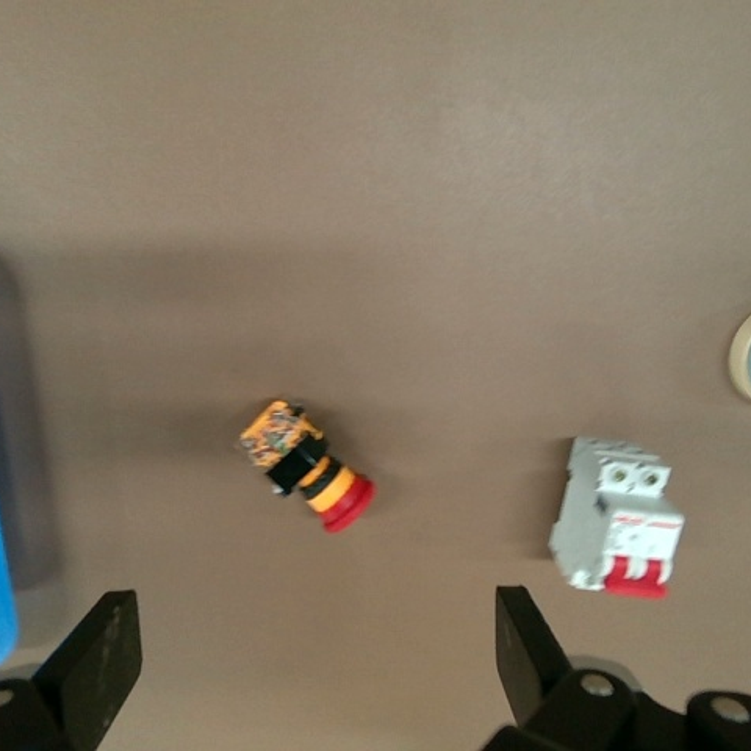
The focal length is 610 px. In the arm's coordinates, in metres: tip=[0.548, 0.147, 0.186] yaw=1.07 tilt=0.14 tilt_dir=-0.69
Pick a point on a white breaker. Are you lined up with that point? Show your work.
White breaker: at (617, 517)
Going straight down, the gripper lands at: (343, 397)
Error right in the image ≈ 0.138 m
Error up in the image ≈ -0.046 m
Image right, in the arm's axes = (cos(yaw), sin(yaw)) = (cos(1.07), sin(1.07)) = (0.480, 0.877)
Image up, in the arm's axes = (-sin(yaw), cos(yaw)) = (-0.877, 0.480)
Move = error right × image right + error up × image up = 0.138 × (0.480, 0.877) + (-0.046) × (-0.877, 0.480) = (0.107, 0.099) m
New position = tip + move = (0.548, 0.147) + (0.107, 0.099) = (0.655, 0.246) m
Length of the move = √(0.107² + 0.099²) = 0.146 m
Lined up (within 0.02 m)? 0.146 ≥ 0.02, so no
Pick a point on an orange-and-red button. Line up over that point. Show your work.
Orange-and-red button: at (307, 465)
Going straight down, the gripper lands at: (343, 397)
Error right in the image ≈ -0.018 m
Error up in the image ≈ -0.029 m
Image right, in the arm's axes = (cos(yaw), sin(yaw)) = (cos(1.07), sin(1.07)) = (0.480, 0.877)
Image up, in the arm's axes = (-sin(yaw), cos(yaw)) = (-0.877, 0.480)
Move = error right × image right + error up × image up = -0.018 × (0.480, 0.877) + (-0.029) × (-0.877, 0.480) = (0.017, -0.030) m
New position = tip + move = (0.548, 0.147) + (0.017, -0.030) = (0.565, 0.117) m
Length of the move = √(0.017² + (-0.030)²) = 0.034 m
Lined up before the move (within 0.02 m)? 0.034 ≥ 0.02, so no
